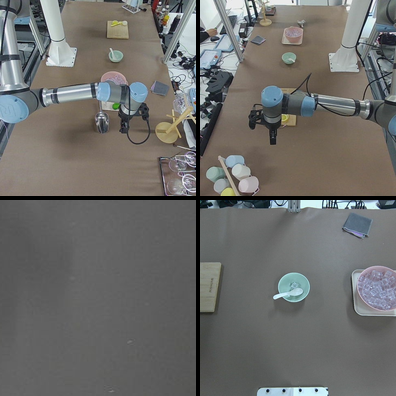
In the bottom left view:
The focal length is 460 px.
the surface at (x=155, y=389) distance to camera (cm) = 41.5
the surface at (x=193, y=246) depth estimate (cm) = 43.6
the surface at (x=0, y=280) depth estimate (cm) = 41.4
line length the surface at (x=161, y=363) to the surface at (x=124, y=228) (cm) = 12.8
distance camera to the surface at (x=161, y=363) (cm) = 41.9
